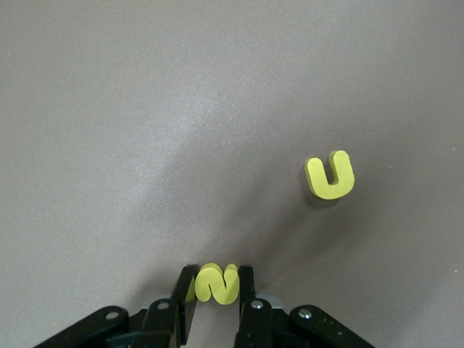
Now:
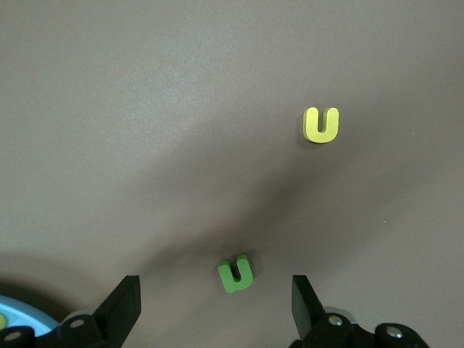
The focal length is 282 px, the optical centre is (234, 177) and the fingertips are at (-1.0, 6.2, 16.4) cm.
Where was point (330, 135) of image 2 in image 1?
[346, 186]
